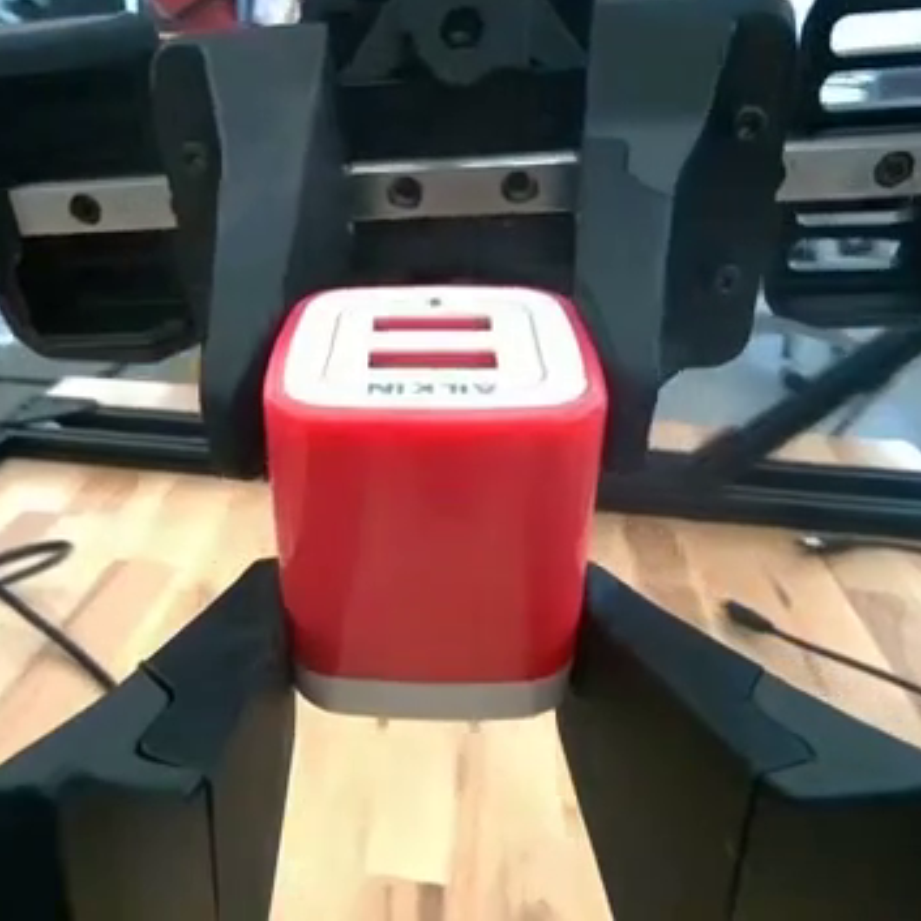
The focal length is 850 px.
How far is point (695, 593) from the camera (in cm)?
50.1
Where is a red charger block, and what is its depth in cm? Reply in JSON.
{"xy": [431, 504], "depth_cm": 7.7}
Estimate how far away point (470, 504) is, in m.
0.077
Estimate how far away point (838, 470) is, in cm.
61.5
